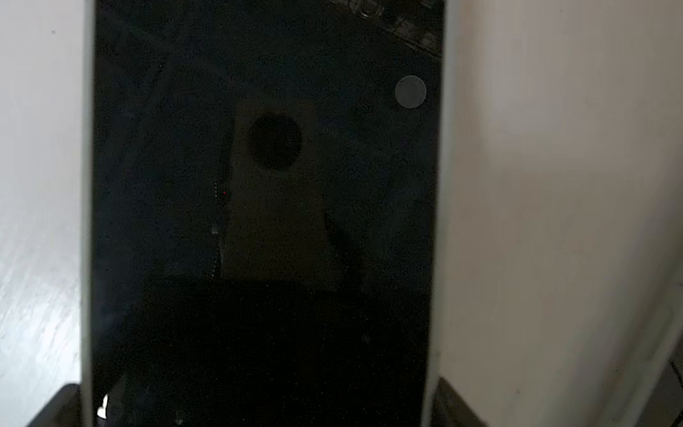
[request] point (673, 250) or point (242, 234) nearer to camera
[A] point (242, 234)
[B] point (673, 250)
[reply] A
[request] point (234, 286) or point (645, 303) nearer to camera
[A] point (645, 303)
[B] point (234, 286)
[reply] B
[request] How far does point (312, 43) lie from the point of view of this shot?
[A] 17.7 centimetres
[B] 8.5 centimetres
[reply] B
